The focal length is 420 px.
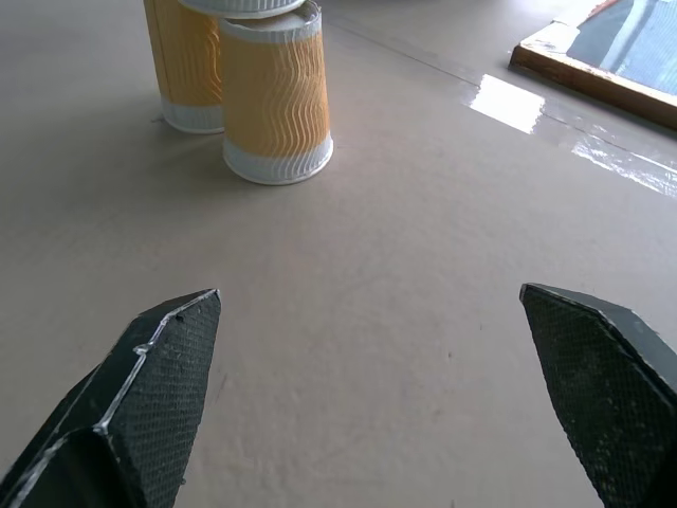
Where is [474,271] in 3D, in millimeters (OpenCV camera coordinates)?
(74, 9, 217)

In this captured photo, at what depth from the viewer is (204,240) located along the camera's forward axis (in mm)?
224

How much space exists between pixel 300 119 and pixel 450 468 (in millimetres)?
187

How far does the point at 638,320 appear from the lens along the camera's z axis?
0.07 m

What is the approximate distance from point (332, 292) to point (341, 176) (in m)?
0.09

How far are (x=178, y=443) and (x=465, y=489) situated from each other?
12.0 cm

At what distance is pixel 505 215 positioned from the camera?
24.5 cm

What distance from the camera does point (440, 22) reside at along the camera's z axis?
1.369 feet

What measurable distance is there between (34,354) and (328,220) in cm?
15.3

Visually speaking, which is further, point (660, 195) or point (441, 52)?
point (441, 52)

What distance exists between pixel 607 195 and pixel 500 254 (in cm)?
9.6

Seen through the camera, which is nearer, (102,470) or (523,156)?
(102,470)

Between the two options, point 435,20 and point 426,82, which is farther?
point 435,20

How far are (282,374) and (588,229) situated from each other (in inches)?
7.58

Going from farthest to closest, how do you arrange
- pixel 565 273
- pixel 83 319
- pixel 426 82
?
pixel 426 82, pixel 565 273, pixel 83 319

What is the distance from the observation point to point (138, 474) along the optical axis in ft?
0.20

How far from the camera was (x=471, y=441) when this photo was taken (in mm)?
163

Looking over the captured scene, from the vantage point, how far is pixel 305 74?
221 millimetres

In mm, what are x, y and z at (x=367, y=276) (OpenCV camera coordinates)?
(18, 12, 213)

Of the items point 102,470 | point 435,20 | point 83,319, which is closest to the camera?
point 102,470

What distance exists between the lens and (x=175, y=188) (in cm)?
24.9

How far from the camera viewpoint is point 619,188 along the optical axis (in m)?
0.26

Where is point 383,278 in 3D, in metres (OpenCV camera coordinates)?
(0.026, 0.013, 0.212)
